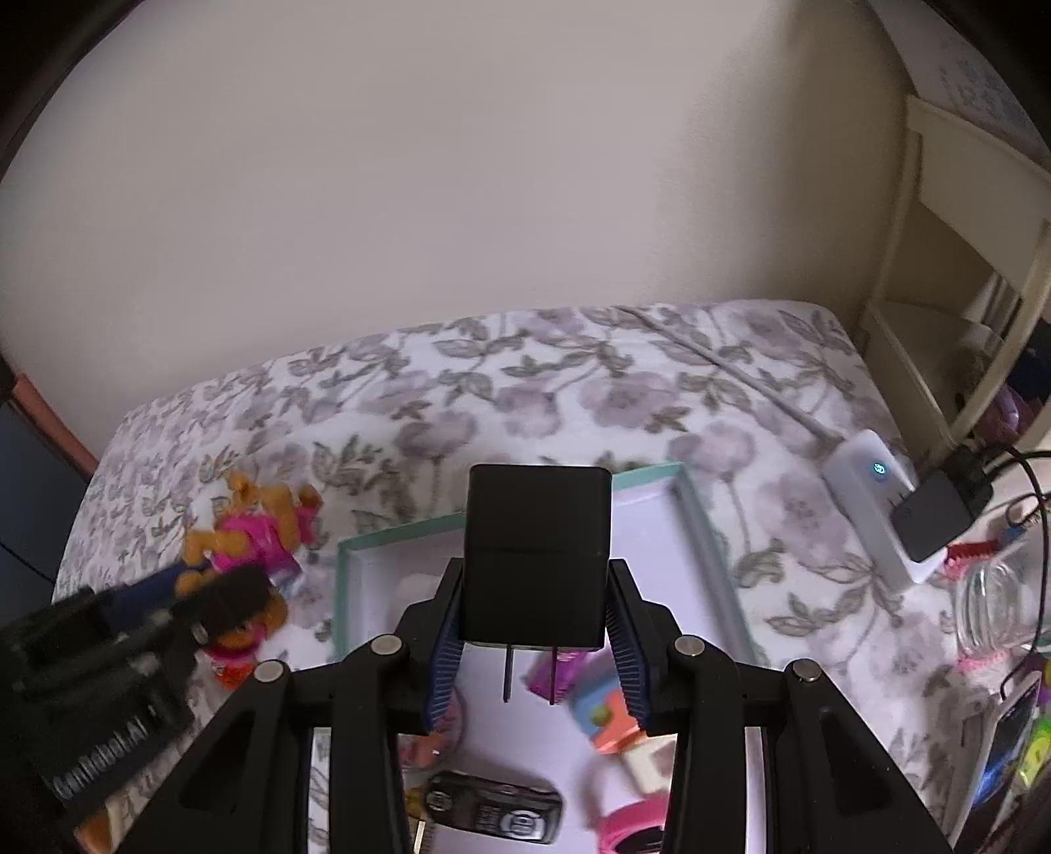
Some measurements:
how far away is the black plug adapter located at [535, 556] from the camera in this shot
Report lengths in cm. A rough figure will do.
Roughly 10cm.
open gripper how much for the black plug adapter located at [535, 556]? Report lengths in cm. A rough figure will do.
Just about 4cm.
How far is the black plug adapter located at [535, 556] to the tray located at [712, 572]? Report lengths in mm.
Just about 160mm.
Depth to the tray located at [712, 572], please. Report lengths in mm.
It's roughly 217mm from the lens.
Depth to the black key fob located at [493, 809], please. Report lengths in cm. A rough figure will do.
I'd say 14cm.
